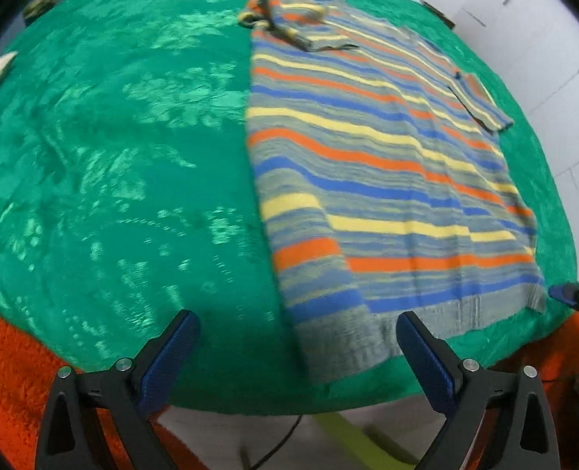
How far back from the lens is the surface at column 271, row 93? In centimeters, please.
Its depth is about 16.2 centimeters.
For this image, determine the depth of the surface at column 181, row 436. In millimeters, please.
Depth: 525 millimeters.
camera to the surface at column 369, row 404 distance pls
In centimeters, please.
Somewhere near 12.3 centimeters.
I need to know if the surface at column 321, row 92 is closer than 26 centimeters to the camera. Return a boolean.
true
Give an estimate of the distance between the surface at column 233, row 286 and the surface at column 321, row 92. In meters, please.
Roughly 0.166 meters.
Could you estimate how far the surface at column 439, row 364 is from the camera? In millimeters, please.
Close to 63 millimeters.
